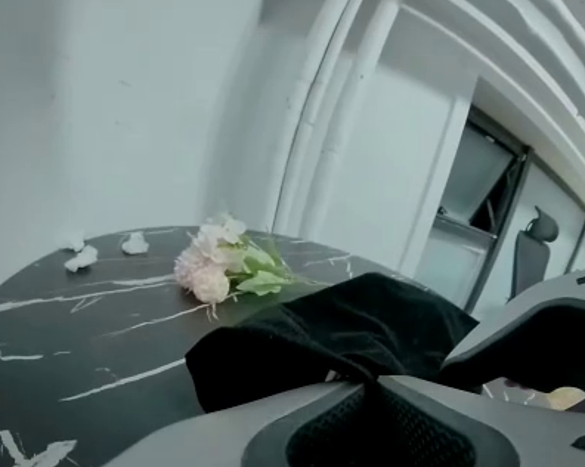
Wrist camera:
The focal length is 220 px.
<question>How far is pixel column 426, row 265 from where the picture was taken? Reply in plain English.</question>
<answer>In this image, the depth of pixel column 426, row 265 is roughly 145 cm.</answer>
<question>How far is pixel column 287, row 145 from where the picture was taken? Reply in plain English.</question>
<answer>In this image, the depth of pixel column 287, row 145 is roughly 81 cm.</answer>
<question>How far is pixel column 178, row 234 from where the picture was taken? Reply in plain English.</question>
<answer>In this image, the depth of pixel column 178, row 234 is roughly 52 cm.</answer>
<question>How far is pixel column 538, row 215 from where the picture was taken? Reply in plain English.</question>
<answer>In this image, the depth of pixel column 538, row 215 is roughly 77 cm.</answer>
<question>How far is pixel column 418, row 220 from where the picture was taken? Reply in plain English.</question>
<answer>In this image, the depth of pixel column 418, row 220 is roughly 106 cm.</answer>
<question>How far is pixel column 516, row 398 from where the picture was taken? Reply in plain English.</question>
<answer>In this image, the depth of pixel column 516, row 398 is roughly 13 cm.</answer>
